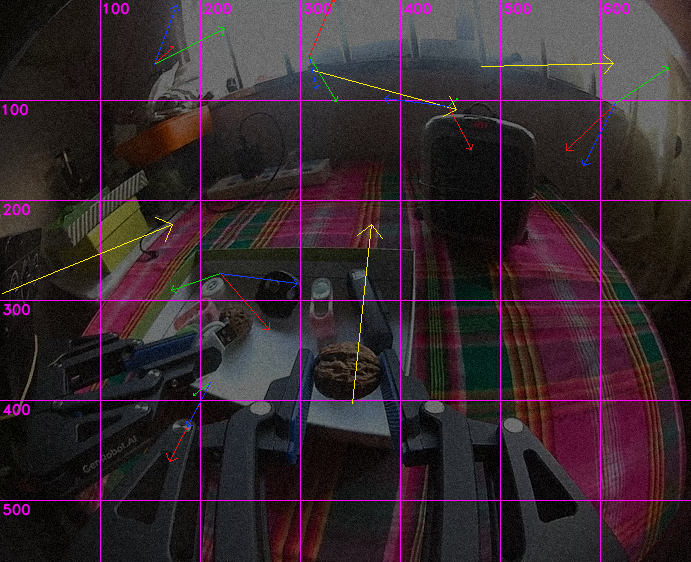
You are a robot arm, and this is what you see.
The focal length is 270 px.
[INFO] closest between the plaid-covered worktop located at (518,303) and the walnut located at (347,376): the walnut
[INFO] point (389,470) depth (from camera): 130 mm
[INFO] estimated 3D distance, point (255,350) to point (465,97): 557 mm
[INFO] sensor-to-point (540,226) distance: 277 mm
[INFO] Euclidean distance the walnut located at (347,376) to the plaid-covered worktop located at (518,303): 183 mm
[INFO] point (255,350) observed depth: 207 mm
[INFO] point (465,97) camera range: 381 mm
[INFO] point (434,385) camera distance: 165 mm
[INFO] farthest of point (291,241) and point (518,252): point (291,241)
